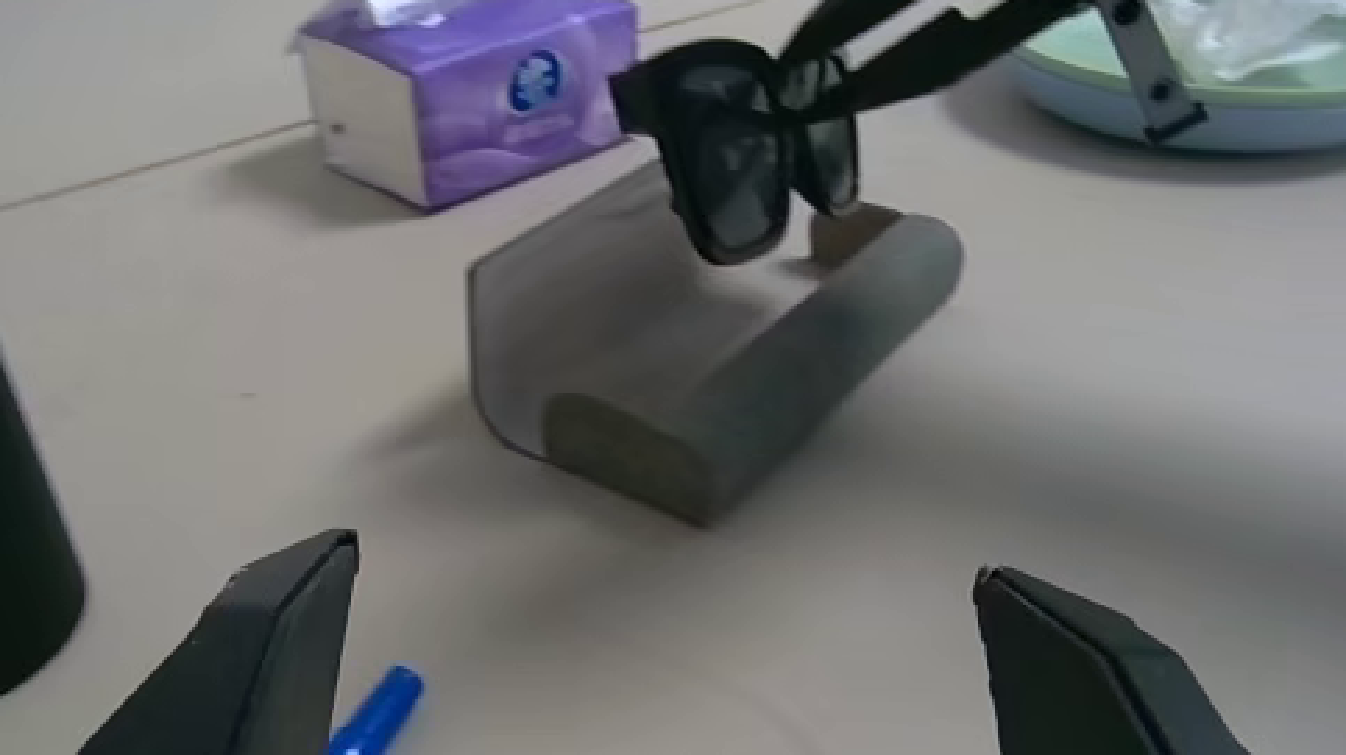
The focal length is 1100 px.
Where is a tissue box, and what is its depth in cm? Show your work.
Position in the image: (447, 110)
Edges: (461, 3), (498, 186)
Apparent size = √((498 - 461)² + (186 - 3)²) = 187 px
True size ≈ 7.8 cm
Distance from the camera = focal length · true size / apparent size = 1100 · 7.8 / 187 = 45.9 cm
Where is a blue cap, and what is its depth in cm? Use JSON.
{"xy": [360, 742], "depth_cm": 23.8}
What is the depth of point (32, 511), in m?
0.256
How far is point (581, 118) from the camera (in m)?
0.490
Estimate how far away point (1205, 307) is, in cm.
37.2
